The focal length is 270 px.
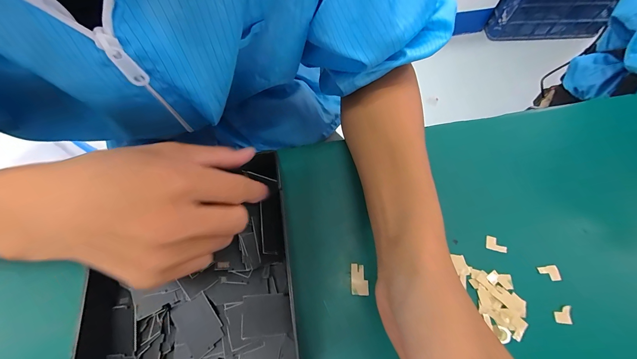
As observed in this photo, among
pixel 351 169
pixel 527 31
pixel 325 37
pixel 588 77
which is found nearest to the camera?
pixel 325 37

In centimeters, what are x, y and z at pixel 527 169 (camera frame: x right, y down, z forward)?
(47.7, -2.2, 61.4)

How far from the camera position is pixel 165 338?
218 mm

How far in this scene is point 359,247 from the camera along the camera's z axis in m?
0.263

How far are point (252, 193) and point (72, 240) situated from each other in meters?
0.111

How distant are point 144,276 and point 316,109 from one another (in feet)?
0.952

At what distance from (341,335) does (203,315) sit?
118mm

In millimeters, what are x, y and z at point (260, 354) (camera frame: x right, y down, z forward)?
(-45, 136, 210)

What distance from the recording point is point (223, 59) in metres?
0.198

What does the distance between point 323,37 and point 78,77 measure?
0.566ft

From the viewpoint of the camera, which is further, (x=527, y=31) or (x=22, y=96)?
(x=527, y=31)

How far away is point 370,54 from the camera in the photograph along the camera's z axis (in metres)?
0.208

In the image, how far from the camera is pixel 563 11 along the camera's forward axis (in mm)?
1199

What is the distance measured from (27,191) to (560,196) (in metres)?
0.789

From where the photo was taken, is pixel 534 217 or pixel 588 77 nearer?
pixel 588 77

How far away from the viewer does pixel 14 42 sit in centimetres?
14.9

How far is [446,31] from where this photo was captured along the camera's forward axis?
24.8 centimetres

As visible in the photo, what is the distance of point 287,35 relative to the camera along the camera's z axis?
0.737 ft

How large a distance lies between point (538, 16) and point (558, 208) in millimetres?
1138

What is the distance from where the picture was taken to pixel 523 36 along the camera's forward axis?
136.4cm

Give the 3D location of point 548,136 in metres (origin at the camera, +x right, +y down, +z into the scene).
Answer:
(0.471, -0.088, 0.552)

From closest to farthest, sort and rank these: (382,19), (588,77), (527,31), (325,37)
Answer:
(382,19)
(325,37)
(588,77)
(527,31)
